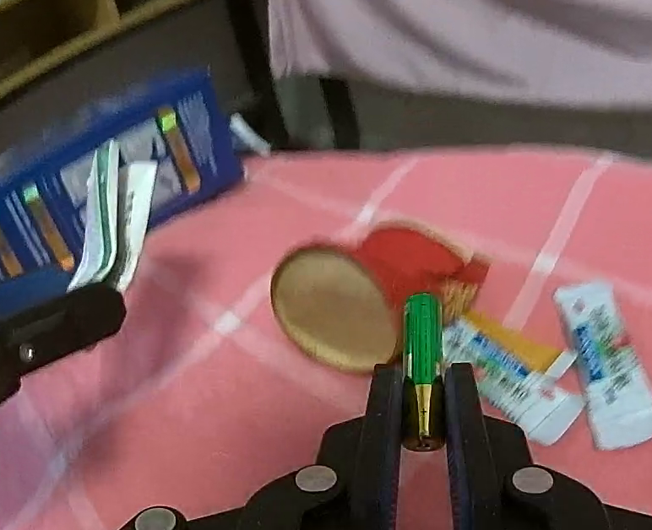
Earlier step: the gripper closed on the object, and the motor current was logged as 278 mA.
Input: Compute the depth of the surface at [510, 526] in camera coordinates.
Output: 6.8 cm
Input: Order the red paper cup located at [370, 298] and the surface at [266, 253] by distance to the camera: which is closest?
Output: the red paper cup located at [370, 298]
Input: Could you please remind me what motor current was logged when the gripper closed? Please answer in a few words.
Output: 278 mA
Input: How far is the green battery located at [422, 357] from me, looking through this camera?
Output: 12.0 cm
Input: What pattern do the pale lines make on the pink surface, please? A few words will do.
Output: A checked grid of lines
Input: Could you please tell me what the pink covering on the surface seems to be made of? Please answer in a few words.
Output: Fabric or cloth
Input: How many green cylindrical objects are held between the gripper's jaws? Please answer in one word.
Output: One
